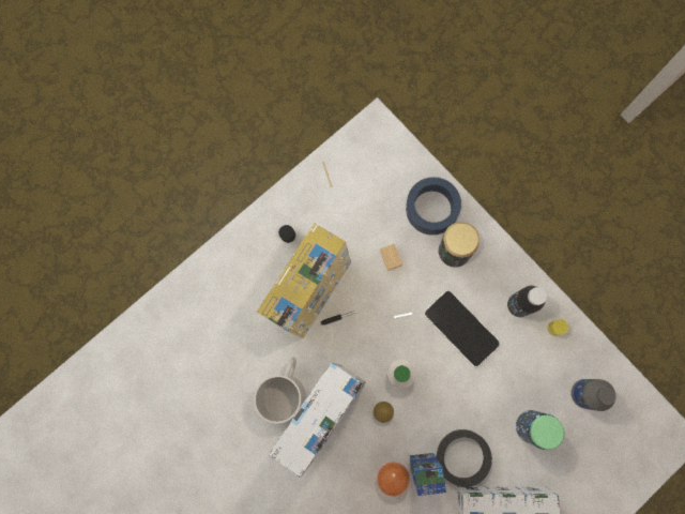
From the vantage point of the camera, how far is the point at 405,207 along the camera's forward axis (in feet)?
4.286

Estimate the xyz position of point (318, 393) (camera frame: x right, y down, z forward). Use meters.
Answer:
(-0.038, 0.217, 1.030)

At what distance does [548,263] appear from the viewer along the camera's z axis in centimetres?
210.7

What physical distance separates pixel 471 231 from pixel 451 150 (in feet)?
3.567

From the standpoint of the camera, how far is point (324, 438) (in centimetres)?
101.7

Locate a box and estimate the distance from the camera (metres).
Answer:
(507,500), 1.111 metres

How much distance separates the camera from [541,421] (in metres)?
1.092

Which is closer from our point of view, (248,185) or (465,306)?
(465,306)

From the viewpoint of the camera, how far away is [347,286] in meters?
1.285

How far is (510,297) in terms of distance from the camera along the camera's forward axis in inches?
49.57

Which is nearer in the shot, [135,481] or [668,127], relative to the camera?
[135,481]

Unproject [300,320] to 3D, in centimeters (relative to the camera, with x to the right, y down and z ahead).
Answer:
(-7.2, 10.9, 111.3)

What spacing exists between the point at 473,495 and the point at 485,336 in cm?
29.4

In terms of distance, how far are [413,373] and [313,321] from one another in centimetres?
22.6

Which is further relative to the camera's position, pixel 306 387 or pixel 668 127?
pixel 668 127

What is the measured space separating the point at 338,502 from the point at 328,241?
503 millimetres

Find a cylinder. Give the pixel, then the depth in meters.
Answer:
[558, 327], 1.205 meters

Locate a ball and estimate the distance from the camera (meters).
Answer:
(383, 411), 1.198 meters

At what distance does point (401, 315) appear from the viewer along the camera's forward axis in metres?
1.264

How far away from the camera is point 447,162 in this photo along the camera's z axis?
2.189 meters
